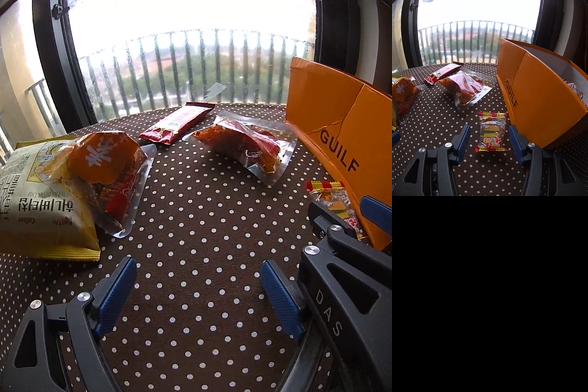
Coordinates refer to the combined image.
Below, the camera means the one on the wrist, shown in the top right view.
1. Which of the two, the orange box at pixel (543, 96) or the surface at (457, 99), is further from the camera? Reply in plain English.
Farther: the surface at (457, 99)
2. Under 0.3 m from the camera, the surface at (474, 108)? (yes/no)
Yes.
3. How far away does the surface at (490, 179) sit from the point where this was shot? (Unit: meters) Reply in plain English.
It's about 0.089 m away.
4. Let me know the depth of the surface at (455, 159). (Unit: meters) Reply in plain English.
It's roughly 0.061 m from the lens.
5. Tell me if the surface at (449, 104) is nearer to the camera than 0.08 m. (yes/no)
No.
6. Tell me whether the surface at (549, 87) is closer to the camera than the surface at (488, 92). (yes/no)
Yes.
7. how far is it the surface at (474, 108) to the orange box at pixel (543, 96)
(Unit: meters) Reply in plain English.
They're about 0.127 m apart.
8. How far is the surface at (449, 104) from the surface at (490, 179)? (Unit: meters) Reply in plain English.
My estimate is 0.153 m.
